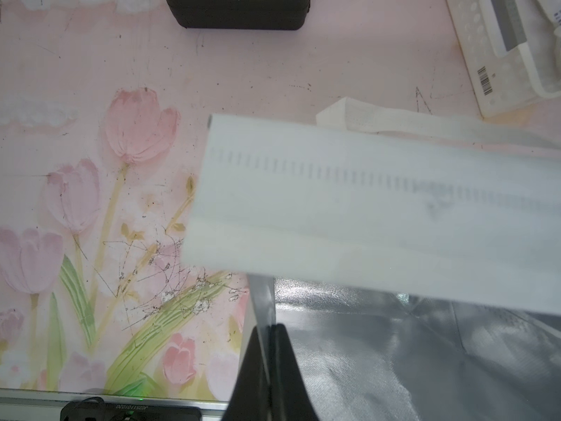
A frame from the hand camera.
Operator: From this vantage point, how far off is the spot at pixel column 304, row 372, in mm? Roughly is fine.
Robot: Around 283 mm.
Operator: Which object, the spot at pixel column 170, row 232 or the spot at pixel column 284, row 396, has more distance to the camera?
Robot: The spot at pixel column 170, row 232.
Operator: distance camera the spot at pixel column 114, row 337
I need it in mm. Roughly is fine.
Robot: Around 337 mm.
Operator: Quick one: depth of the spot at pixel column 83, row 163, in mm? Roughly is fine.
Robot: Around 336 mm.
